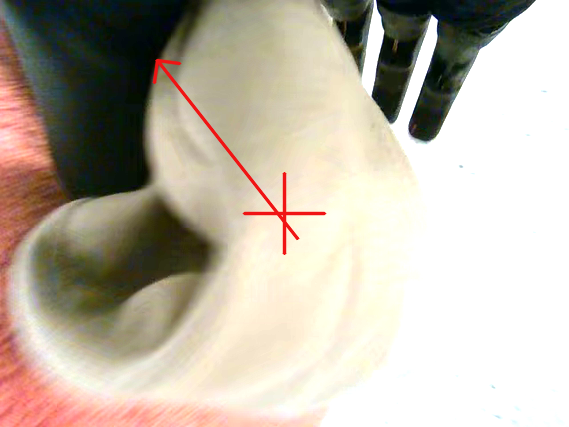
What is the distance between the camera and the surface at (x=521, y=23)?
54.3 cm
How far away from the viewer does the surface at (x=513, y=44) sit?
54.1 cm
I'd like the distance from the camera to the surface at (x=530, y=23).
54.2 cm
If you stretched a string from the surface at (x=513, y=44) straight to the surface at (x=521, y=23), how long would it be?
3.6 cm
